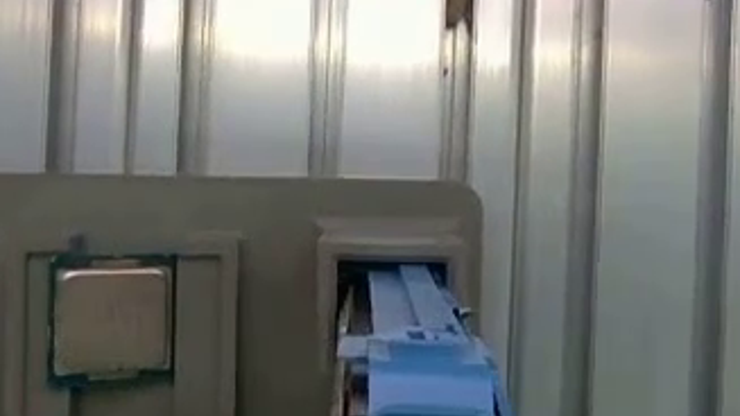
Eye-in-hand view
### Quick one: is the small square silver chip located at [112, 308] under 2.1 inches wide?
Yes.

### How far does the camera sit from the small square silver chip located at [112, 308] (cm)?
25.4 centimetres.

